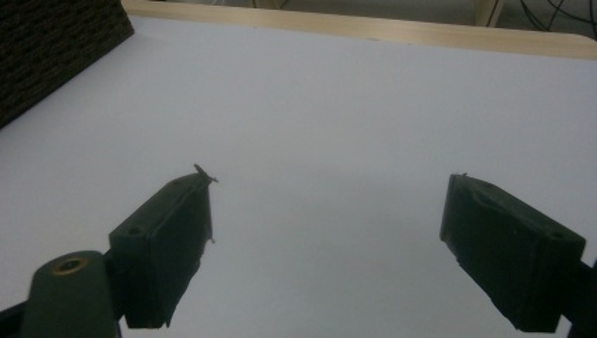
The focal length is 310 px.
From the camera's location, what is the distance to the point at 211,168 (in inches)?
10.23

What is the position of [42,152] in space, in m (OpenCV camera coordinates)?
(-0.248, -0.015, 0.295)

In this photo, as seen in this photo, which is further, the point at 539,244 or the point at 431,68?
the point at 431,68

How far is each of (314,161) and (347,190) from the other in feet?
0.128

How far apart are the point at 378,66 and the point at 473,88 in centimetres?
9.6

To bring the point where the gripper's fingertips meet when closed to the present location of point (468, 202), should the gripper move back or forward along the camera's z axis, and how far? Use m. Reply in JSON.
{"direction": "back", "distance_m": 0.029}

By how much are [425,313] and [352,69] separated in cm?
24.5

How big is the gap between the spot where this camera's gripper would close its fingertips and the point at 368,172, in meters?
0.136

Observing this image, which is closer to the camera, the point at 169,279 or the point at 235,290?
the point at 169,279

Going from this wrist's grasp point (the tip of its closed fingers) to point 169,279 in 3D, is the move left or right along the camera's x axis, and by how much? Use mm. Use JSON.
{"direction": "left", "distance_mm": 38}

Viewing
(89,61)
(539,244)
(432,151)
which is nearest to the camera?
(539,244)

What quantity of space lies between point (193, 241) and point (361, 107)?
0.237m

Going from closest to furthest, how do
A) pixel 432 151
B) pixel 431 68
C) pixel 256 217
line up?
pixel 256 217, pixel 432 151, pixel 431 68

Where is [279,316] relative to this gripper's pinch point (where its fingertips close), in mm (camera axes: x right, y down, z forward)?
(-20, 81, 68)

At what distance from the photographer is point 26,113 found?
1.104 feet

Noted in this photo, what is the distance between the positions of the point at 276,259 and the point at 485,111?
22.2 centimetres

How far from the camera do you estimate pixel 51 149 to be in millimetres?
295

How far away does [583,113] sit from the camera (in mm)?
257

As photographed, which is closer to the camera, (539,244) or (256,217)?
(539,244)

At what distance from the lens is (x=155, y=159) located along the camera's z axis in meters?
0.273

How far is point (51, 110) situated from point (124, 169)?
15.1 centimetres

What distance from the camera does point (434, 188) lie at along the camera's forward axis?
0.225 metres

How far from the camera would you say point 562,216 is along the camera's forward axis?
201 mm

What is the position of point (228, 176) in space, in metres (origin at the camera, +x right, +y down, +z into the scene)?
(-0.057, 0.007, 0.252)

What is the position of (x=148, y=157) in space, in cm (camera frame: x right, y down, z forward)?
(-13.5, -1.1, 27.6)

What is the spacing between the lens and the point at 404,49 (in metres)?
0.343

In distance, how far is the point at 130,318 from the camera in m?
0.067
